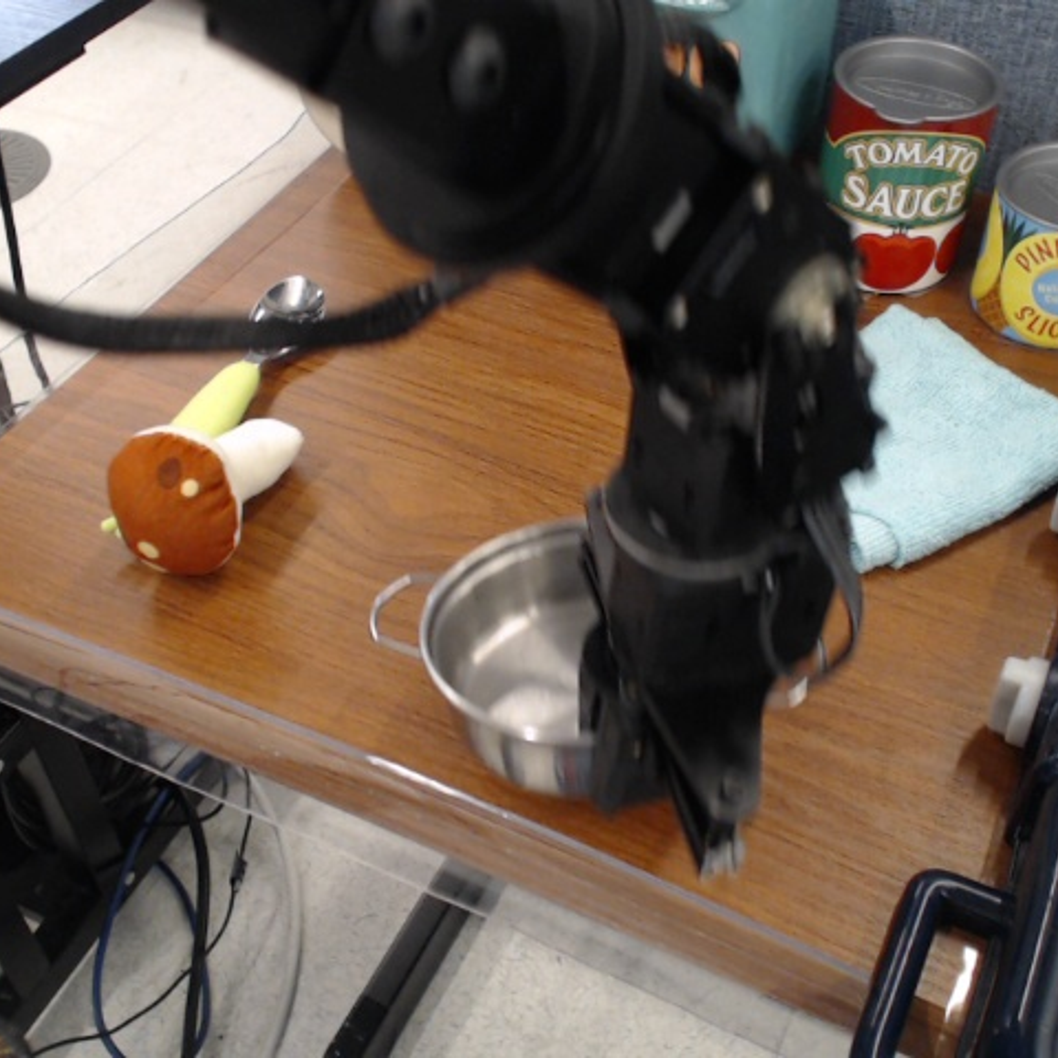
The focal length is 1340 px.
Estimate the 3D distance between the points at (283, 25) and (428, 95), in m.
0.020
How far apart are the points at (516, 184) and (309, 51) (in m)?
0.032
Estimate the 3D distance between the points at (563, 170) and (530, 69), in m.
0.013
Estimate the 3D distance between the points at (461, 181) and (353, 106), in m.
0.024
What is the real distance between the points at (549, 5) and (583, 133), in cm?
1.5
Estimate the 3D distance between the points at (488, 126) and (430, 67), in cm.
1.3
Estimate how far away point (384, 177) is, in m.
0.180
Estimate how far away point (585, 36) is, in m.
0.164
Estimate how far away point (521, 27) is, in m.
0.161
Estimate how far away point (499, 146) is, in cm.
16.9
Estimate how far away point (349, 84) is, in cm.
14.8
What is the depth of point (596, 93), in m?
0.167
